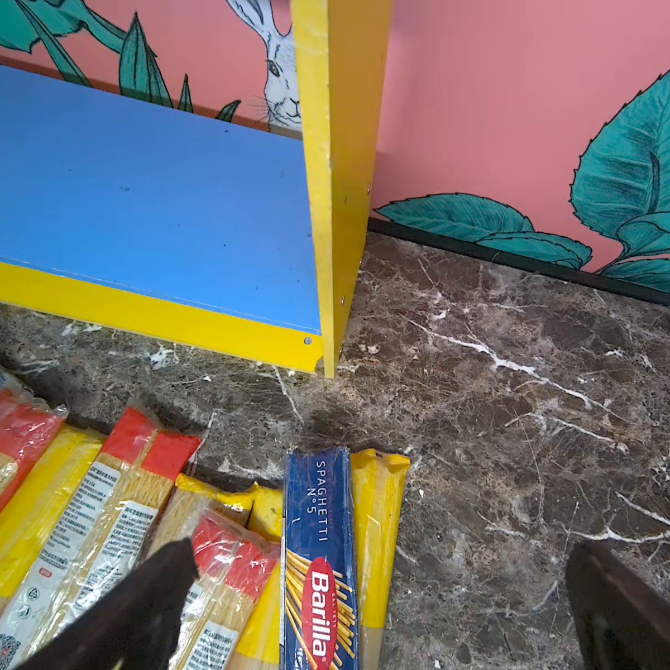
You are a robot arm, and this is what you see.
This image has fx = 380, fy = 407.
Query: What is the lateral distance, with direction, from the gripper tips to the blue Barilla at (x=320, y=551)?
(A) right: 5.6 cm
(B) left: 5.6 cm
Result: (B) left: 5.6 cm
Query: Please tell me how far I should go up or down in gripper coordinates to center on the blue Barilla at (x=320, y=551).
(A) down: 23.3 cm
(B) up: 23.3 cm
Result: (A) down: 23.3 cm
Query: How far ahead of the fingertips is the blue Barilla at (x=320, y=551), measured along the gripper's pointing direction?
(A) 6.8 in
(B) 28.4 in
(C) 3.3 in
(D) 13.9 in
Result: (A) 6.8 in
